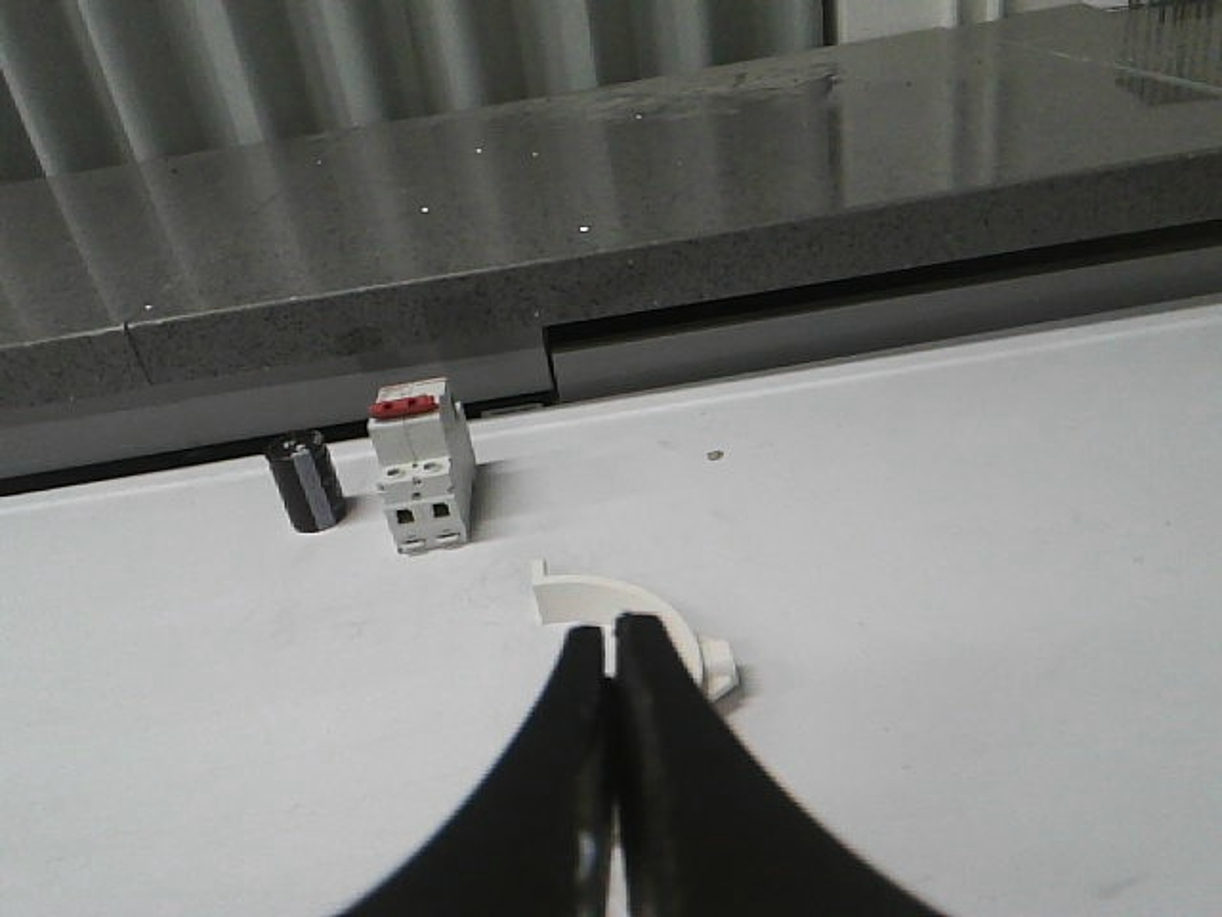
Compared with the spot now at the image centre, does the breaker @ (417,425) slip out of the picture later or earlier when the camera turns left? Later.
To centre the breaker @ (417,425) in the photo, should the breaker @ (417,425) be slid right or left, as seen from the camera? Right.
